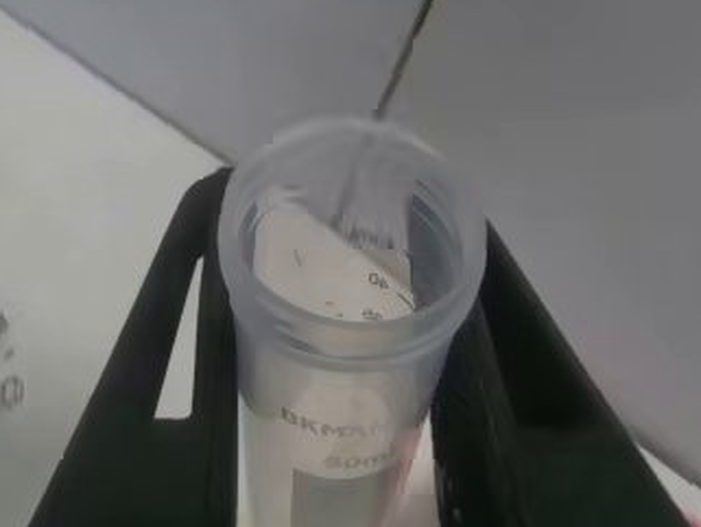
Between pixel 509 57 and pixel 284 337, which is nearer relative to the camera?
pixel 284 337

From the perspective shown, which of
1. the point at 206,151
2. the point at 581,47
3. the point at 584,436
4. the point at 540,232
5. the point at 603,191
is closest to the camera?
the point at 584,436

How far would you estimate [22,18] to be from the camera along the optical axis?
0.46 metres

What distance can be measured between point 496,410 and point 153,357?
0.04 metres

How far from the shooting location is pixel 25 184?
417 mm

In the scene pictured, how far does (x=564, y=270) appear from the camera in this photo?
14.36 inches

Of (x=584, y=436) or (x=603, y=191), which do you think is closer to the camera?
(x=584, y=436)

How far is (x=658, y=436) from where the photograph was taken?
0.43m

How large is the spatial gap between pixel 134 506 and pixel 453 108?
11.01 inches

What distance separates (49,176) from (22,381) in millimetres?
132

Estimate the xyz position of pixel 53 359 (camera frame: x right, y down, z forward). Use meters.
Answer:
(-0.162, 0.053, 0.374)

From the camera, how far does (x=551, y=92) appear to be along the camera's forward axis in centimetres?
28.8

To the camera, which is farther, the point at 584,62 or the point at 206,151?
the point at 206,151

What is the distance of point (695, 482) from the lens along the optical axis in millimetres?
439

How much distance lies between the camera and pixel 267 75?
375 mm

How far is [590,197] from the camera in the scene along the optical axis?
1.049 ft

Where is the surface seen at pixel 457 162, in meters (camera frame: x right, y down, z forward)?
(0.050, -0.049, 0.349)

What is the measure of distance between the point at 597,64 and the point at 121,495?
248mm

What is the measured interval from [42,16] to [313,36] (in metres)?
0.23

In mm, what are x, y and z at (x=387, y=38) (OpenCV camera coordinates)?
(16, -99, 312)

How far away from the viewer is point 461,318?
3.76 inches

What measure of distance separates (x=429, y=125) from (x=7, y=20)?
325mm

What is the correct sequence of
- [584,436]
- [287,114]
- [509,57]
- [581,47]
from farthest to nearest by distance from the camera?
1. [287,114]
2. [509,57]
3. [581,47]
4. [584,436]
